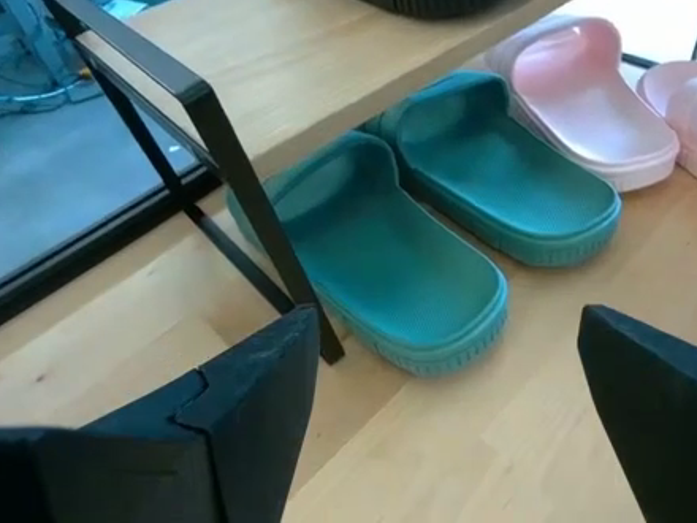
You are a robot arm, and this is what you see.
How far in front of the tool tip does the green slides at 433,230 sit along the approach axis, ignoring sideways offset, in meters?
0.208

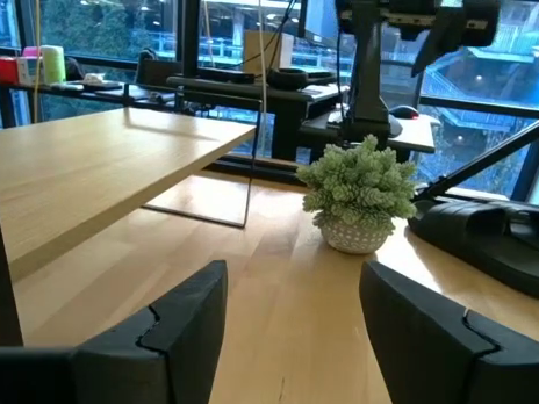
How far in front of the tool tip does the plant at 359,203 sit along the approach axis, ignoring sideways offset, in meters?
0.338

